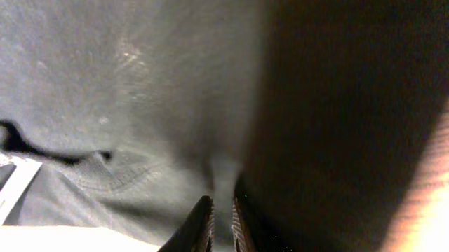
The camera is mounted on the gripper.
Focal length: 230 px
Sideways adjustment for the small white label, in inches? No need to be exact.
Left by 5 inches
If the hand keeps moving straight where it points, how far until the fingertips are level with the small white label, in inches? No need to be exact.
About 2 inches
